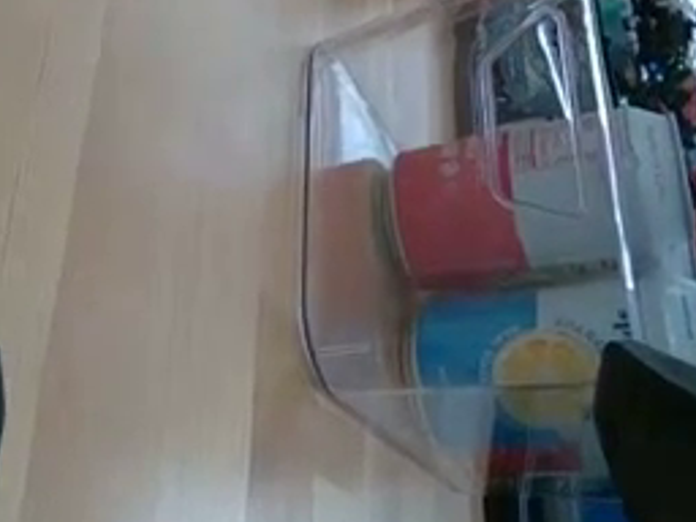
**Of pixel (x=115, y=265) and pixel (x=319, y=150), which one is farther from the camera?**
Pixel (x=319, y=150)

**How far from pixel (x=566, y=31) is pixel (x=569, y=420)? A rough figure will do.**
About 16 centimetres

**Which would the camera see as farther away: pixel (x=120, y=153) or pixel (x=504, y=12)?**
Pixel (x=504, y=12)

